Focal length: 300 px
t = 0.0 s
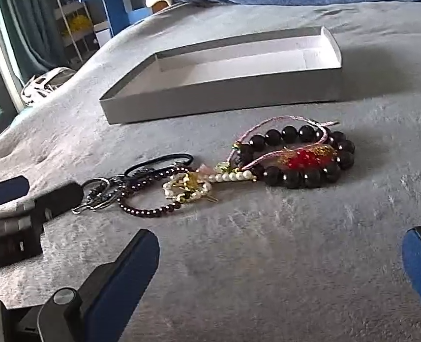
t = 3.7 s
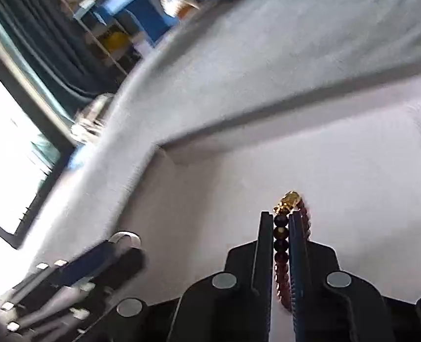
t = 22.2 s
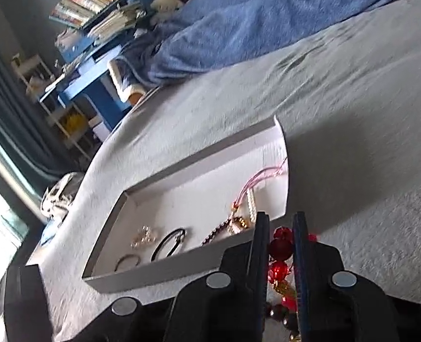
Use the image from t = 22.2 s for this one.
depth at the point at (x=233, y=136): 42.2 centimeters
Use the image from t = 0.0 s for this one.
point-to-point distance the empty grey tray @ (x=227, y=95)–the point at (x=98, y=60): 54.3 centimeters
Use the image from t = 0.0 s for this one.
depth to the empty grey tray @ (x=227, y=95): 31.4 centimeters
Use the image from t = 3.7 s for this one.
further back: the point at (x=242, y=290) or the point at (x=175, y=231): the point at (x=175, y=231)
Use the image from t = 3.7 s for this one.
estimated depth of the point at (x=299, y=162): 23.1 centimeters
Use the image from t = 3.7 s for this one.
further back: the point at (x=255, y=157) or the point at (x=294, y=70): the point at (x=294, y=70)
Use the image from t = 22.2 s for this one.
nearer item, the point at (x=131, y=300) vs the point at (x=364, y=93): the point at (x=131, y=300)
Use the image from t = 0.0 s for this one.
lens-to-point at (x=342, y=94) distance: 29.9 centimeters
